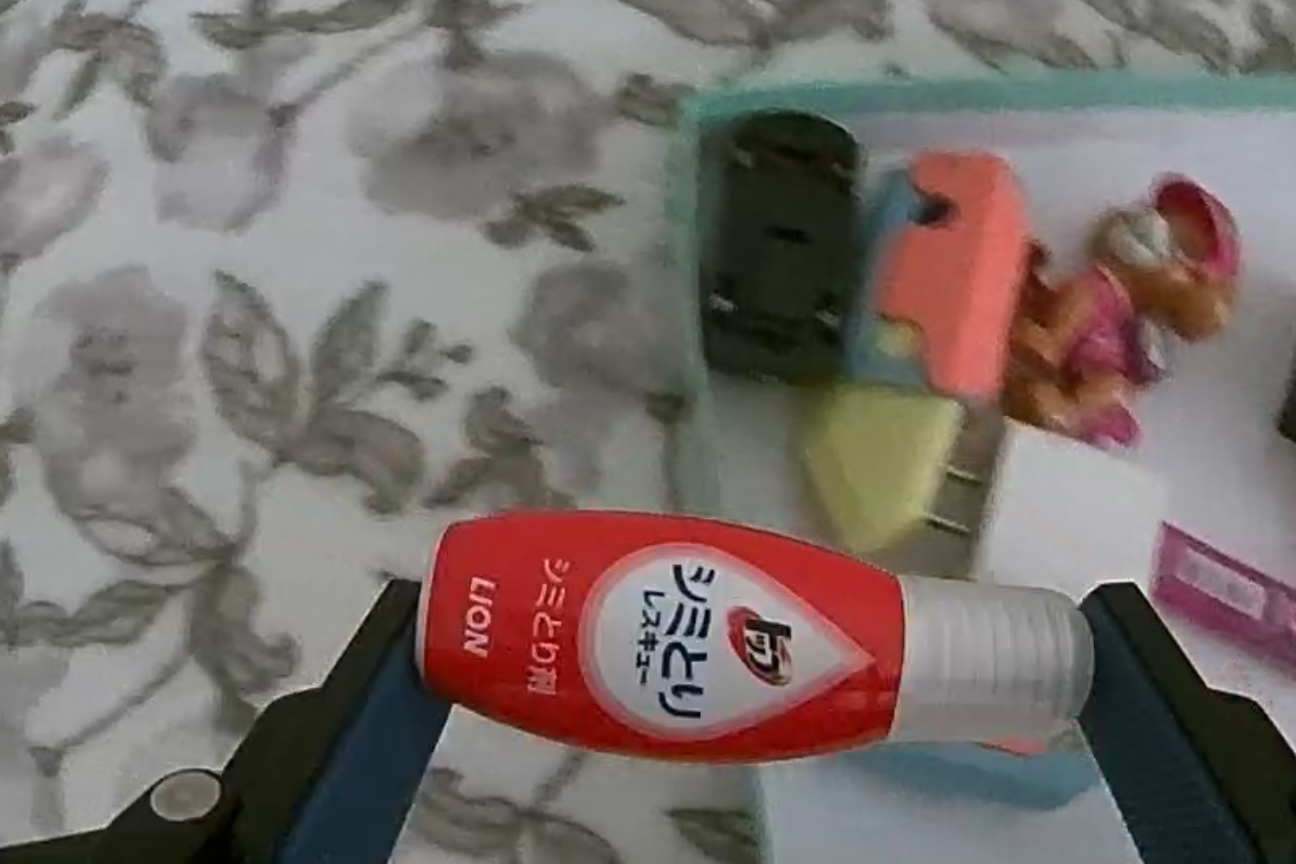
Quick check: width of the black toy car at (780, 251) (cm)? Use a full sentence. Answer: The width across the black toy car at (780, 251) works out to 3.6 centimetres.
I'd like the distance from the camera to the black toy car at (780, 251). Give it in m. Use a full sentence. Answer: The z-distance from the camera to the black toy car at (780, 251) is 0.236 metres.
